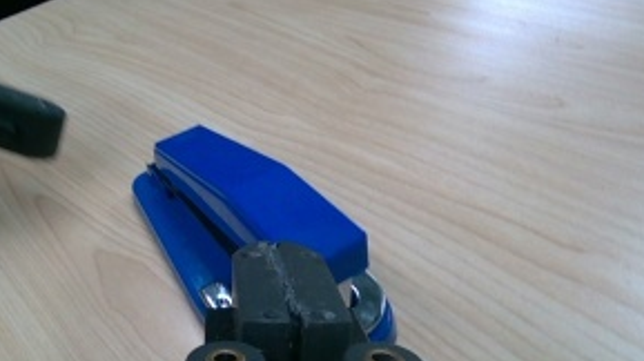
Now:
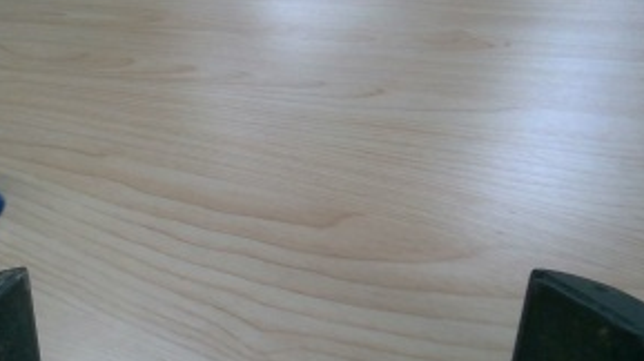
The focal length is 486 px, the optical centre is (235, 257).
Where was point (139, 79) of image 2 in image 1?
[588, 135]
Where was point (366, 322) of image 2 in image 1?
out of view
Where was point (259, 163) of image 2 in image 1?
out of view
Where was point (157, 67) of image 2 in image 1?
[609, 122]
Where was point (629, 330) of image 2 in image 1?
on the gripper
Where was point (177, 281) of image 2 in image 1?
out of view
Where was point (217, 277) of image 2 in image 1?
out of view
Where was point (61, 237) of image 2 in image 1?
out of view
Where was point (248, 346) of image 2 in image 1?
out of view
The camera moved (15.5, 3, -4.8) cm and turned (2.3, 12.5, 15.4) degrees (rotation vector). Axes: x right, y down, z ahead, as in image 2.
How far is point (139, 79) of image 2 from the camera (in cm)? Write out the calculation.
Match in image 1: (588, 135)
Lens distortion: small
With the camera's turn undone = (588, 135) rotated by (-2.3, -12.5, -15.4) degrees = (409, 102)
Shift in x = 409 - 139 = 270 px
Pixels from centre = 409 - 235 = 174 px
Depth = (focal length * move right - pixels from centre * move ahead) / shift = (486 * 15.5 - 174 * (-4.8)) / 270 = (7533 - (-835.2)) / 270 = 8368.2 / 270 = 31.0 cm
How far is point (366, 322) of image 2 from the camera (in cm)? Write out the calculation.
Match in image 1: out of view, so can't triangulate
Estimated depth ~ 16.6 cm
